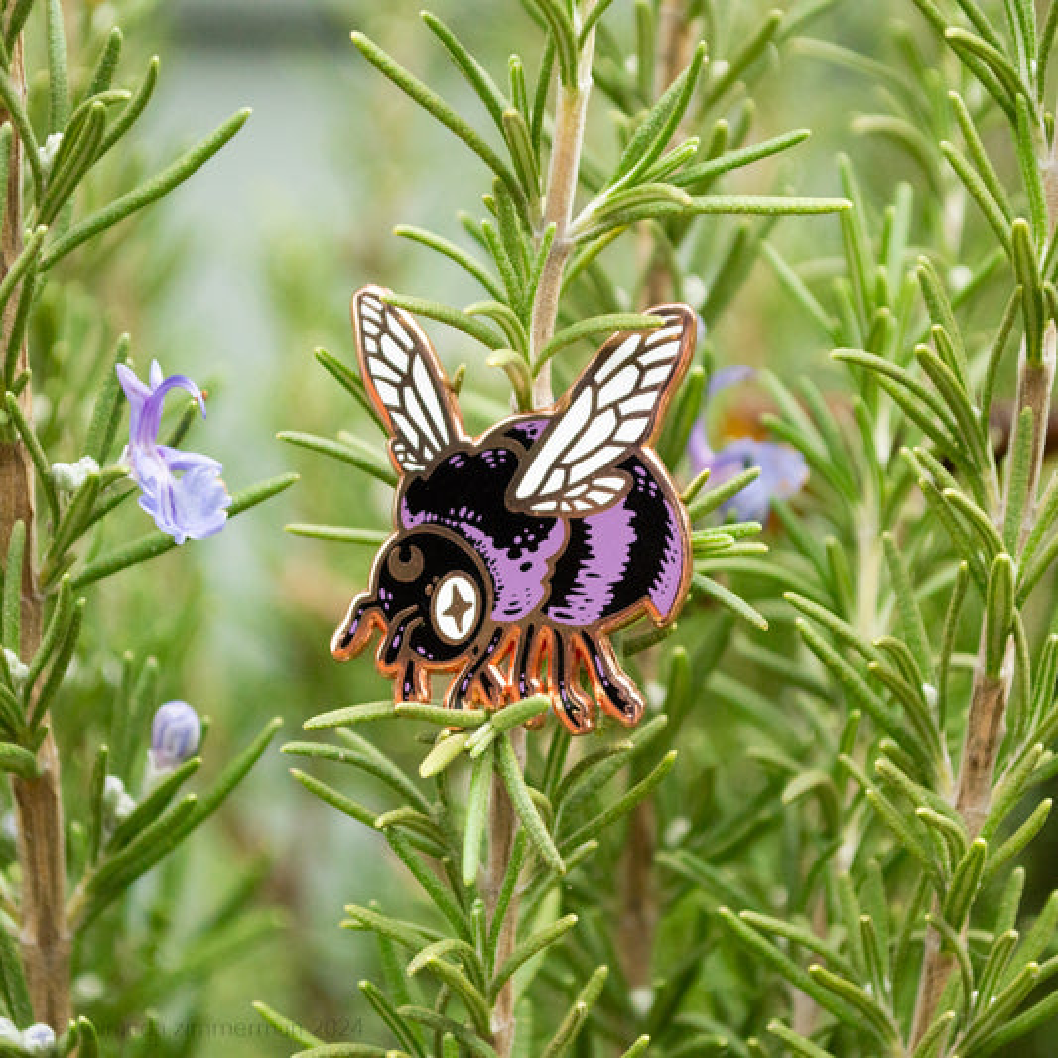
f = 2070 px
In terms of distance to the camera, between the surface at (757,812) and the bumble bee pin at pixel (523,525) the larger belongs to the surface at (757,812).
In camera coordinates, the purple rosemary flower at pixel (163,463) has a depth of 20 cm.
